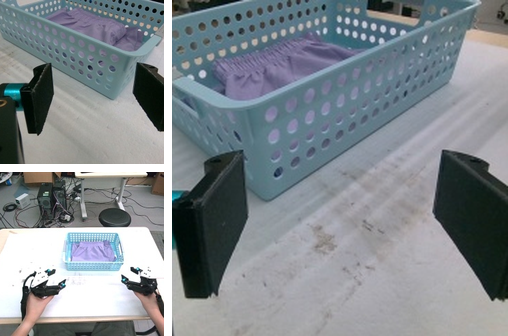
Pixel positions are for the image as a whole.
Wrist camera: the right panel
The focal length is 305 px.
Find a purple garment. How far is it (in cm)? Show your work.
Pixel: (280, 63)
Opposite edges: (223, 83), (343, 47)
Size in the image = √((343 - 223)² + (83 - 47)²) = 125 px
Actual size ≈ 14.3 cm
Depth = focal length × actual size / size in the image = 305 × 14.3 / 125 = 34.9 cm
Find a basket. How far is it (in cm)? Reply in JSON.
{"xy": [312, 119], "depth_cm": 20.6}
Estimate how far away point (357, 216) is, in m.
0.207
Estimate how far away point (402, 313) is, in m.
0.157
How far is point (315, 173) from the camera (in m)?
0.242
